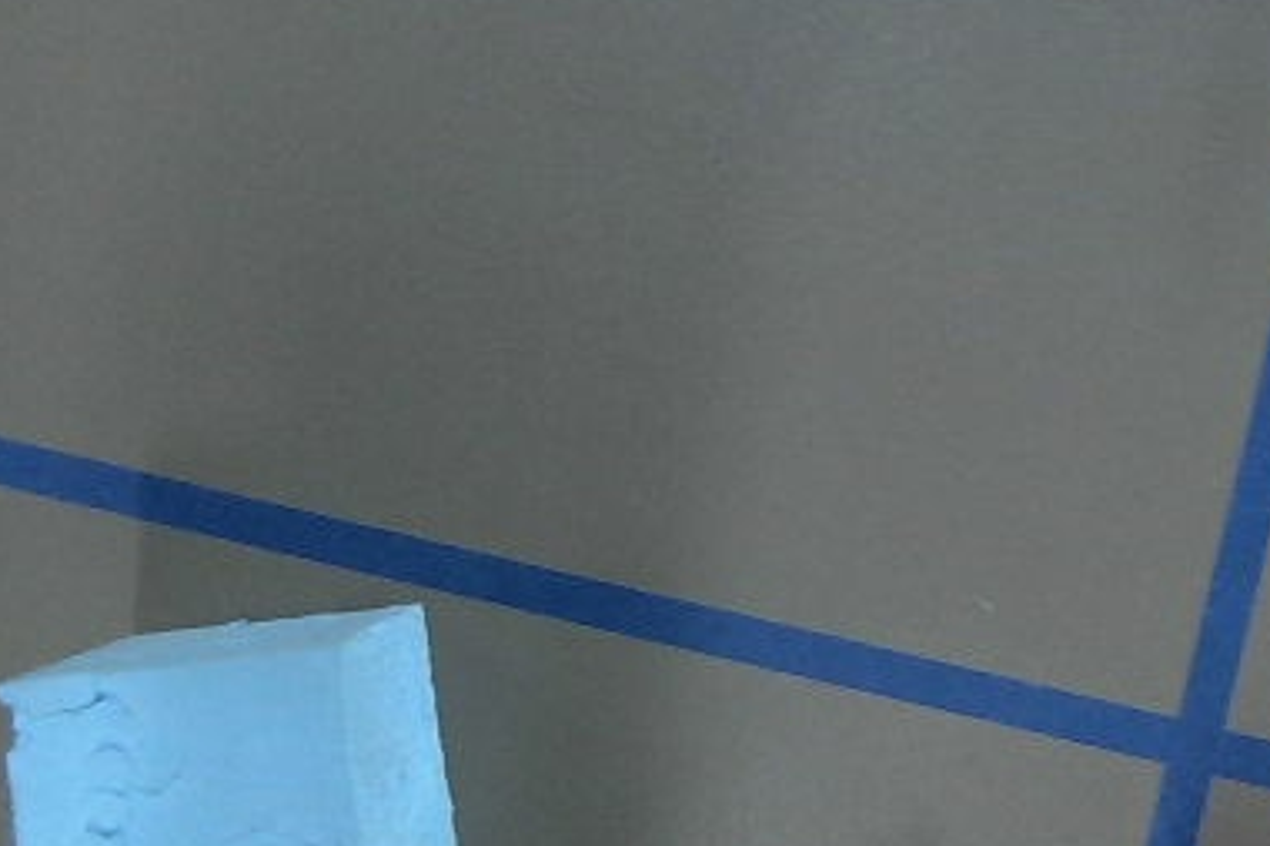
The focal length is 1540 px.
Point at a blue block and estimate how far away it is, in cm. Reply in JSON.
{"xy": [232, 800], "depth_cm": 26.8}
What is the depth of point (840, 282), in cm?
32.1
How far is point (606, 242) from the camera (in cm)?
32.1
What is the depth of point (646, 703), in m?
0.325
